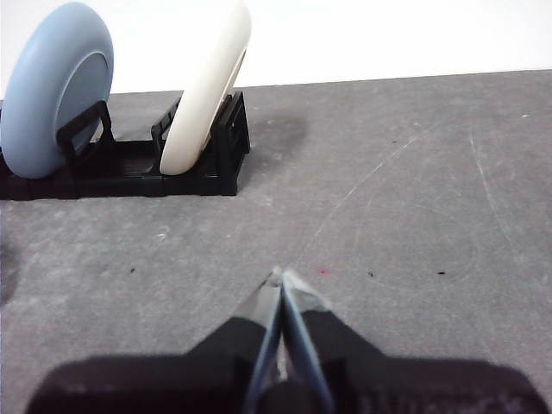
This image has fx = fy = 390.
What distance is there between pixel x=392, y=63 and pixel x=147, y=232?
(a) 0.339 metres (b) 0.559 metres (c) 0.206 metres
(b)
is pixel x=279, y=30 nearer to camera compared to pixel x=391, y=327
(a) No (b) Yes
(a)
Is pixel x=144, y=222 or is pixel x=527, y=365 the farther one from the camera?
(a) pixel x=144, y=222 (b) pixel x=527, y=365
(a)
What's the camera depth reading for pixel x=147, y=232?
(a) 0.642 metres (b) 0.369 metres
(b)
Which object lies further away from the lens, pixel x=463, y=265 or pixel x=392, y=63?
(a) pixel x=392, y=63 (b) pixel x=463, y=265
(a)
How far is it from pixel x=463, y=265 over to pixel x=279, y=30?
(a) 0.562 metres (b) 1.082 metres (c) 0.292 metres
(a)
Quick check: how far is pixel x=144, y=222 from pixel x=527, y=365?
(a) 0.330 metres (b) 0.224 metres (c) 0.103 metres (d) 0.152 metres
(a)
